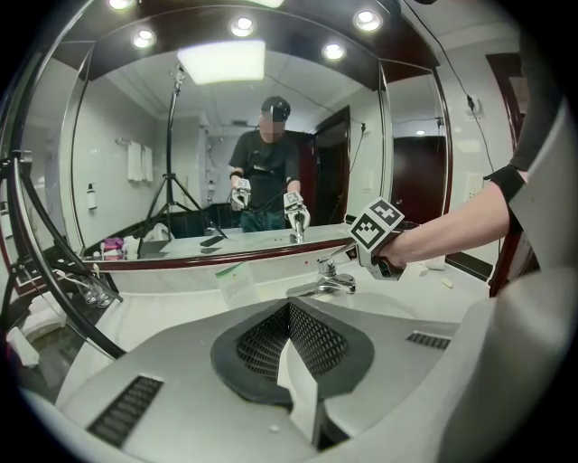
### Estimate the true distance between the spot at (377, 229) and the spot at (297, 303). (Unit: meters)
0.20

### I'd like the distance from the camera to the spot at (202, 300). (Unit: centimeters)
36

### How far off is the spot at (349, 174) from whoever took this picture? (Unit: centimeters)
116

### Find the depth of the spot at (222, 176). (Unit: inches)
79

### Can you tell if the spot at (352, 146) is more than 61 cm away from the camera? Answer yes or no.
Yes

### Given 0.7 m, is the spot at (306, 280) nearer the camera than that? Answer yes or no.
Yes

